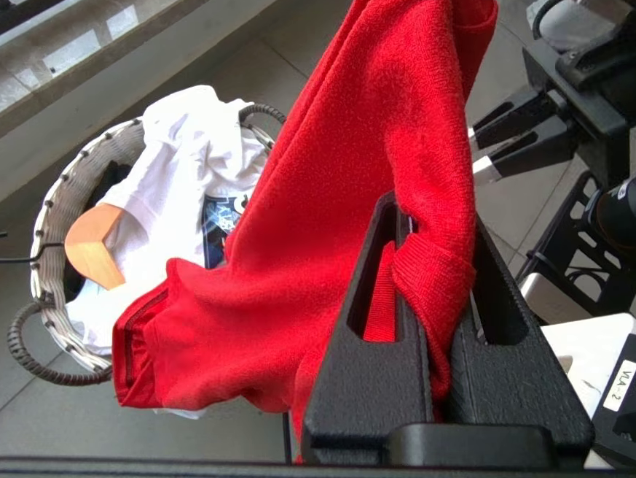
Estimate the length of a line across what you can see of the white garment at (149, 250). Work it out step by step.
Real span ≈ 37.4 cm
Opposite edges: (98, 353), (223, 102)
Apparent span = √((223 − 98)² + (353 − 102)²) = 280 px
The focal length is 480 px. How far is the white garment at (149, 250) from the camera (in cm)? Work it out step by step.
Depth = focal length × real span / apparent span = 480 × 37.4 / 280 = 64.1 cm
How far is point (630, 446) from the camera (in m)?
0.311
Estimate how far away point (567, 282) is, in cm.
65.0
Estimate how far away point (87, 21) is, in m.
0.775
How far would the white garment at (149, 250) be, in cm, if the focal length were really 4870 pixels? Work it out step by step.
Depth = focal length × real span / apparent span = 4870 × 37.4 / 280 = 650.5 cm
